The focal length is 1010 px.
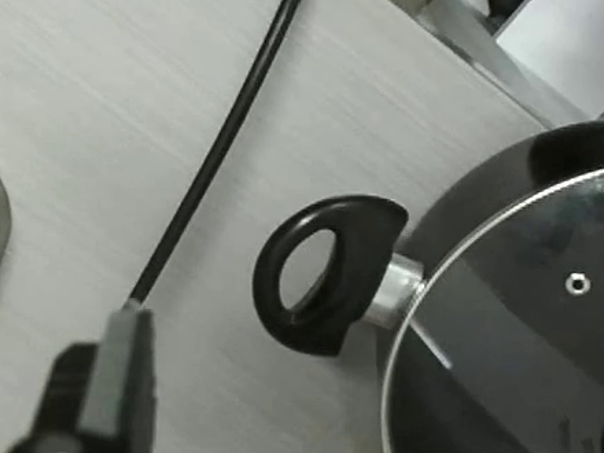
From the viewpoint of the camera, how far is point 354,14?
0.52m

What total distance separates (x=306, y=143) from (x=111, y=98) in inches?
4.28

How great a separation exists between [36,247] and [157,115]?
0.11 meters

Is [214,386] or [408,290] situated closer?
[408,290]

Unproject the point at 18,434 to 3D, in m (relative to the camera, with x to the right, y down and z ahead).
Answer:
(-0.179, 0.131, 0.623)

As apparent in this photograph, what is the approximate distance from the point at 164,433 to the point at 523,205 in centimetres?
28.8

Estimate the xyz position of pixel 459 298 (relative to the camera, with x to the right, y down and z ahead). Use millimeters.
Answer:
(85, 39, 556)

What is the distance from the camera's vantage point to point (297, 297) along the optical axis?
1.914ft

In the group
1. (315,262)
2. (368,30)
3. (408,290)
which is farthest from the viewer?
(315,262)

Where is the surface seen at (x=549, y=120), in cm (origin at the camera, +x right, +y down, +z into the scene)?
(13.2, -5.7, 55.0)

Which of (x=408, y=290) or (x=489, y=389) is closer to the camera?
(x=408, y=290)

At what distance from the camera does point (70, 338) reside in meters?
0.60

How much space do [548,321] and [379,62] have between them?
167 mm

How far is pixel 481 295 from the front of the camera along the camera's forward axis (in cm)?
54.9

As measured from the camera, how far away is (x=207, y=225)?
1.856 feet

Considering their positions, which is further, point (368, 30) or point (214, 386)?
point (214, 386)

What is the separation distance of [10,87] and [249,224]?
152 mm

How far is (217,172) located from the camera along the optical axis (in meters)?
0.55

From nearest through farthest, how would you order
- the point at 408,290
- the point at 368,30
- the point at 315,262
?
the point at 408,290 → the point at 368,30 → the point at 315,262

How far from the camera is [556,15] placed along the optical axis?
3.076 ft

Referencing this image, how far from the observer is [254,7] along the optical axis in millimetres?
523

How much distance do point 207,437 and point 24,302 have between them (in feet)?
0.46

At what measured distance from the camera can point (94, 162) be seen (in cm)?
55.7
